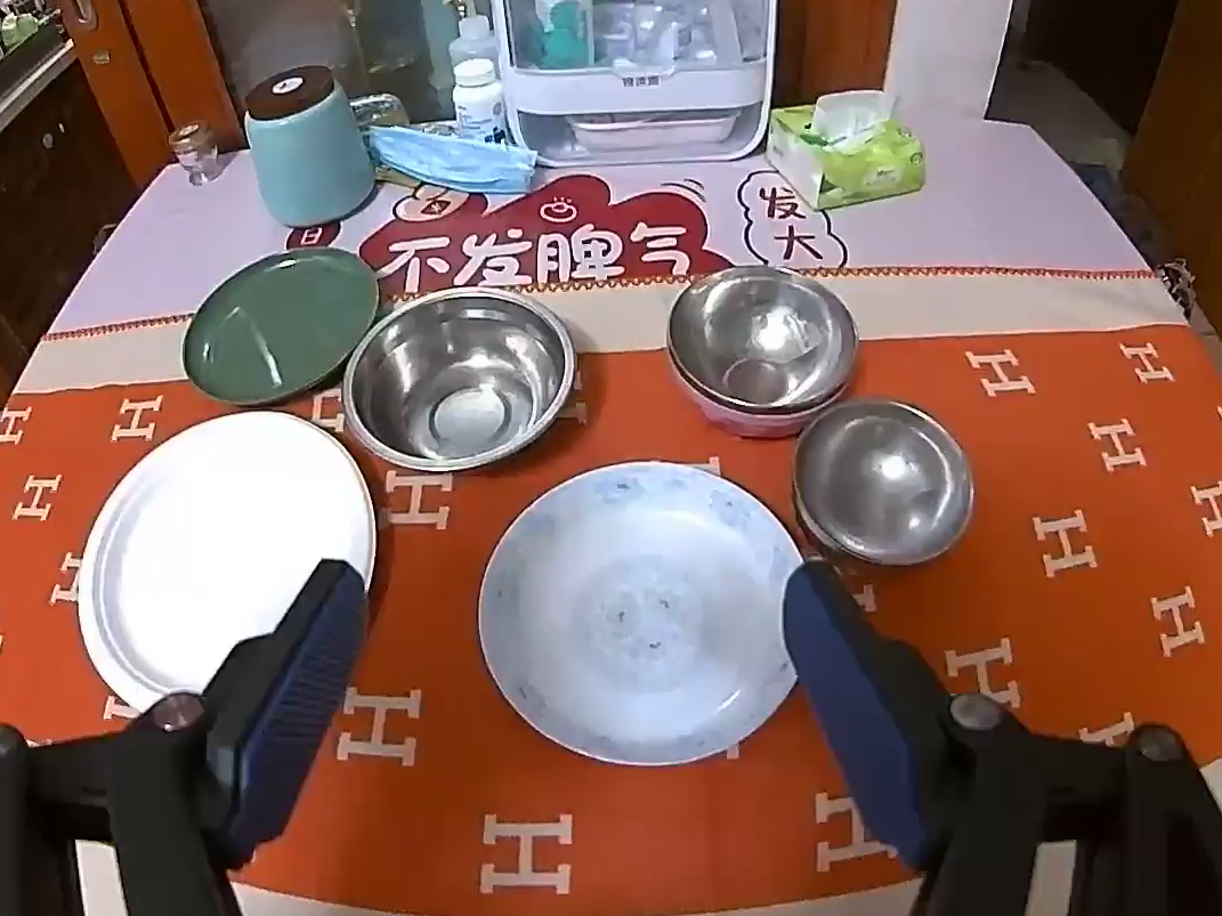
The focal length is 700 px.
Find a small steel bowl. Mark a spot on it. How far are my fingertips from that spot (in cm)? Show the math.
Where the fingertips would meet: at (580, 575), depth: about 12.9 cm
Small steel bowl: at (454, 378), depth: about 50.1 cm
Forward = object depth - fingertip depth = 50.1 - 12.9 = 37.2 cm
Right of the fingertips: about -8.8 cm
Down from the fingertips: about -4.1 cm
Straight-line distance = sqrt(forward^2 + right^2 + down^2) = sqrt(37.2^2 + (-8.8)^2 + (-4.1)^2) = 38.4 cm
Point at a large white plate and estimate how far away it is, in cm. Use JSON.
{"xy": [631, 594], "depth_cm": 38.8}
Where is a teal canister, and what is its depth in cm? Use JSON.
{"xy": [308, 152], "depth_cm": 59.0}
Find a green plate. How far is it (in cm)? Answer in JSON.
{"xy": [283, 322], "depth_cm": 56.0}
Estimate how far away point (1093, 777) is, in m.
0.061
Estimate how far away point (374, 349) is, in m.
0.473
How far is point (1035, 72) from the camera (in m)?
2.437
